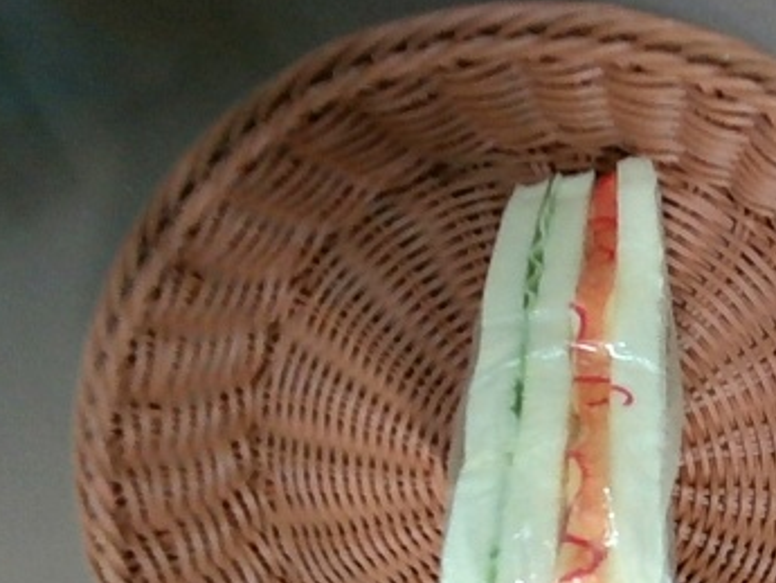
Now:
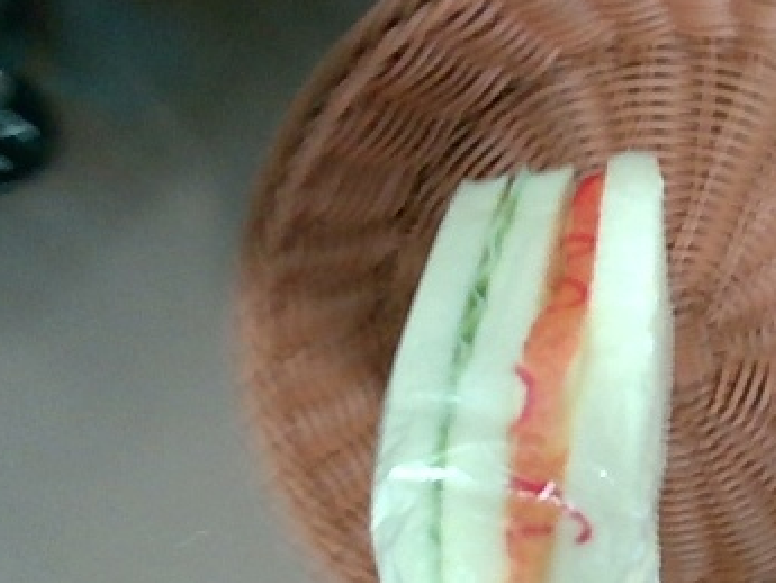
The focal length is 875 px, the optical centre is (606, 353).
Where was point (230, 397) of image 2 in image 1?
[70, 442]
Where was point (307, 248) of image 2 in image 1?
[179, 298]
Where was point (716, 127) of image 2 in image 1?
hidden
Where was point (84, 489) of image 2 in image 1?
out of view
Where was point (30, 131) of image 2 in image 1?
out of view
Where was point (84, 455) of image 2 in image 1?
out of view
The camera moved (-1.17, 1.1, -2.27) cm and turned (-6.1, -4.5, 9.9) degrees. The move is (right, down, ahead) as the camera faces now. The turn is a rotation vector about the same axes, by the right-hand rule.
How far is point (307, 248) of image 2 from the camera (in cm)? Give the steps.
Same point in image 1: (179, 298)
Lens distortion: small
With the camera's turn undone = (179, 298) rotated by (6.1, 4.5, -9.9) degrees = (247, 274)
Shift in x = 247 - 307 = -60 px
Pixels from centre = 247 - 606 = -359 px
Depth = (focal length * move right - pixels from centre * move ahead) / shift = (875 * (-1.17) - (-359) * (-2.27)) / (-60) = (-1023.75 - 814.93) / (-60) = -1838.68 / (-60) = 30.6 cm
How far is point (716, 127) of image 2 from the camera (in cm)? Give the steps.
Same point in image 1: hidden, so can't triangulate
Estimated depth ≈ 30.1 cm
